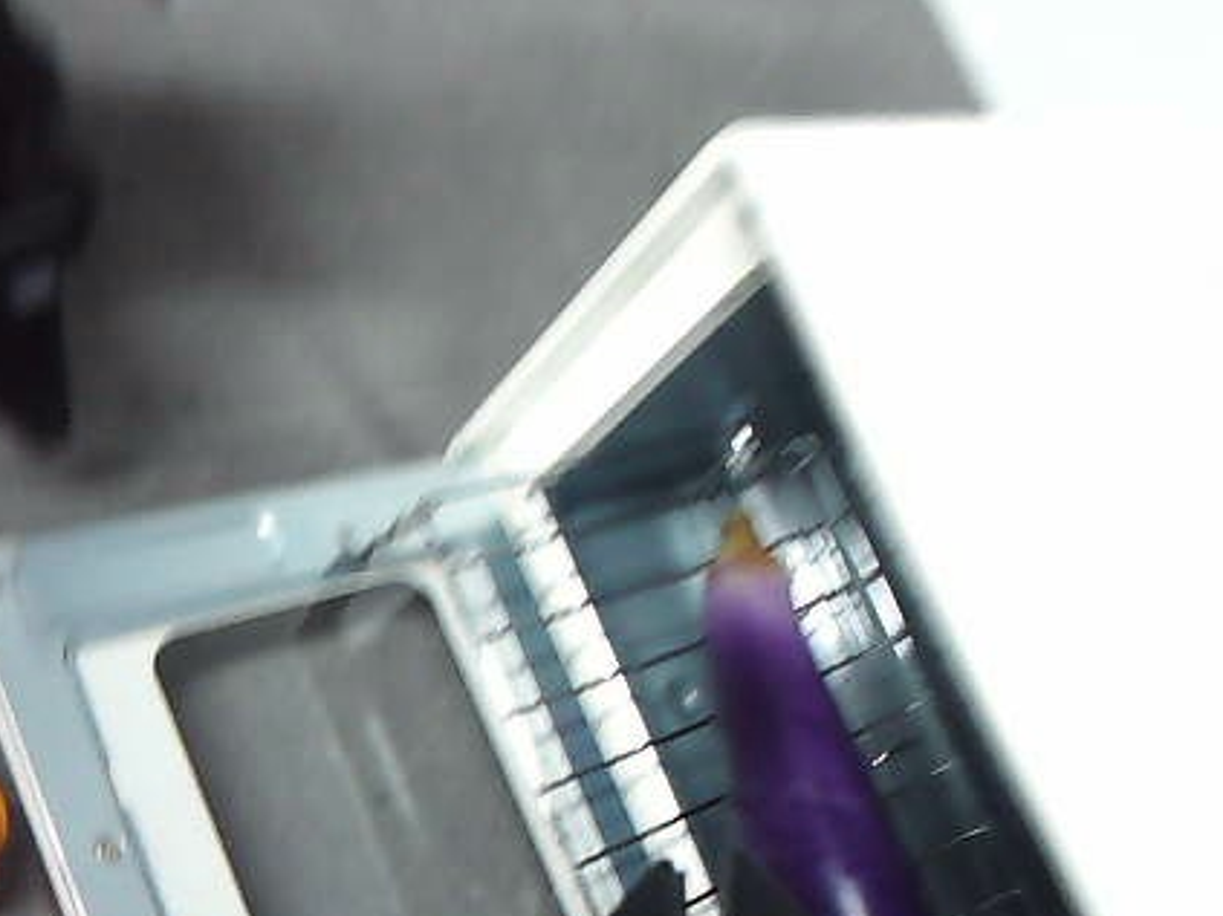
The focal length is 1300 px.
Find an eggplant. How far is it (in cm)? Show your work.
Pixel: (813, 775)
Edge pixels: (745, 831), (872, 776)
Apparent size = √((872 - 745)² + (831 - 776)²) = 138 px
Physical size ≈ 4.0 cm
Distance = focal length × physical size / apparent size = 1300 × 4.0 / 138 = 37.7 cm
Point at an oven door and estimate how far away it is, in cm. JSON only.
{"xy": [96, 735], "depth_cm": 34.3}
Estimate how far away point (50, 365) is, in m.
0.367
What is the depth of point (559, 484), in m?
0.420
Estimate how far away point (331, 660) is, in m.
0.429
